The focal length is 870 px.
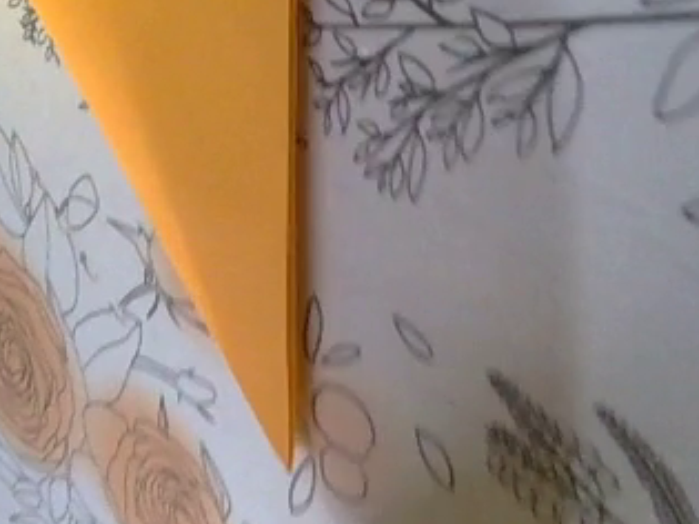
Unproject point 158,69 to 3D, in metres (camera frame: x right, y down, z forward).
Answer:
(-0.022, -0.022, 0.097)

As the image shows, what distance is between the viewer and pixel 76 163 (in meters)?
0.116

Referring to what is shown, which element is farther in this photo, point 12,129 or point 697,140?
point 12,129

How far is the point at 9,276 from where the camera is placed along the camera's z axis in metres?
0.137

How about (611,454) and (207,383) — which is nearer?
(611,454)

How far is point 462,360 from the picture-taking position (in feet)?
0.261

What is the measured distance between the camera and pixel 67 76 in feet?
0.371

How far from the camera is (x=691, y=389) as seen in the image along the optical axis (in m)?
0.066

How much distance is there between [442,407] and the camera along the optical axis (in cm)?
8.3

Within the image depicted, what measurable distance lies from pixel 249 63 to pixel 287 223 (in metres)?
0.017

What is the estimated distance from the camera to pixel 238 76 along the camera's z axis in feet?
0.292

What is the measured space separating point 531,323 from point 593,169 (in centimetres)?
1.4

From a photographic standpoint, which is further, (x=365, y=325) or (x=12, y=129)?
(x=12, y=129)

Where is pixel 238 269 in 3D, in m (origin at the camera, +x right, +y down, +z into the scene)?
(-0.012, 0.001, 0.096)

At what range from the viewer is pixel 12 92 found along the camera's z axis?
0.124 meters

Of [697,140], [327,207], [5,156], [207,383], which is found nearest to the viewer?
[697,140]

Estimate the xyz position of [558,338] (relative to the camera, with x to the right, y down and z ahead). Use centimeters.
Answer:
(1.7, 0.6, 7.2)

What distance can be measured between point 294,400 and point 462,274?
0.094ft

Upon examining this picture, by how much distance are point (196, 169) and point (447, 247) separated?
0.033 meters

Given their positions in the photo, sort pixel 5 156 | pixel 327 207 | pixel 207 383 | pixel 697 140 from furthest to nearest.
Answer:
pixel 5 156 → pixel 207 383 → pixel 327 207 → pixel 697 140

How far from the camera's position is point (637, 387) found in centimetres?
6.9

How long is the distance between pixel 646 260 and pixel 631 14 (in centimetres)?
1.8
